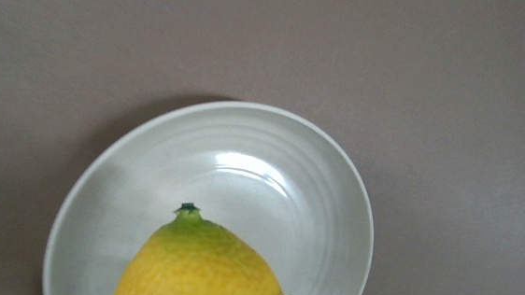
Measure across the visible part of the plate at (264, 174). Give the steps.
Real span ≈ 18.1 cm
Edge pixels: (57, 216), (371, 218)
Span in pixels = √((371 − 57)² + (218 − 216)²) = 314 px
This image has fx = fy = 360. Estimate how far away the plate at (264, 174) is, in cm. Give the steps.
Distance = focal length × real span / span in pixels = 360 × 18.1 / 314 = 20.8 cm
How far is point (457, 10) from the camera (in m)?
0.24
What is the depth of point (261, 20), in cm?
20.3
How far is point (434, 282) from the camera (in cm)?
30.0
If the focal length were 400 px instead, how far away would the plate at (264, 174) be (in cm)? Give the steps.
Distance = focal length × real span / span in pixels = 400 × 18.1 / 314 = 23.1 cm
